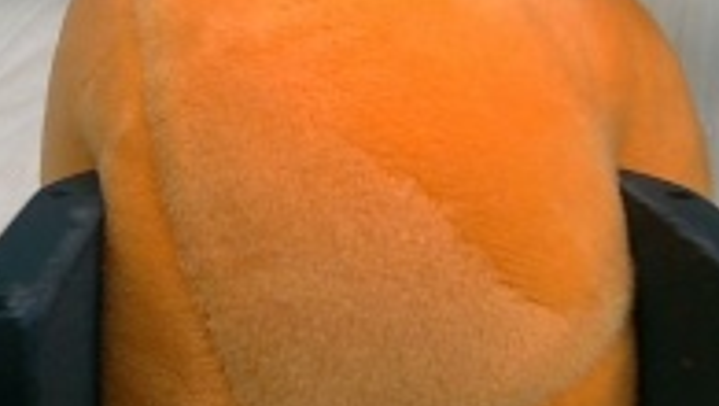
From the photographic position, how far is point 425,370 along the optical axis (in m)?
0.075

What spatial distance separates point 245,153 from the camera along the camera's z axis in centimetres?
7.6

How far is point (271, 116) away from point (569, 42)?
36mm

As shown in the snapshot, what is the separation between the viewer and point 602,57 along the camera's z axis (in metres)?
0.096

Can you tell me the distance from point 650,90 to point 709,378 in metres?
0.040

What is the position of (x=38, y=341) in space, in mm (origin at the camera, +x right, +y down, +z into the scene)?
(-26, 11, 64)

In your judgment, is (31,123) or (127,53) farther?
(31,123)

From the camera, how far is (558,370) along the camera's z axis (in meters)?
0.078

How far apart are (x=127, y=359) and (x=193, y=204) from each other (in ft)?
0.056

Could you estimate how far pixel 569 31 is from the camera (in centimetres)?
9.1

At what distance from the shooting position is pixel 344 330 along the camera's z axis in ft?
0.245

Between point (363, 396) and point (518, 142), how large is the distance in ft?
0.093

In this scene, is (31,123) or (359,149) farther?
(31,123)

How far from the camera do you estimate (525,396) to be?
0.252 ft

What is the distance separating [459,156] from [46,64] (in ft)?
0.702

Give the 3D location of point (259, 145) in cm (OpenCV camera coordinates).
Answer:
(-1.0, -0.5, 7.6)

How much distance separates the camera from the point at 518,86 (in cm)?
8.1

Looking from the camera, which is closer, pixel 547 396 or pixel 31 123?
pixel 547 396

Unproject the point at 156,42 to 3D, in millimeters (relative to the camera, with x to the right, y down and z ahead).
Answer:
(-21, -16, 80)

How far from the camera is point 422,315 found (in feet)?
0.247
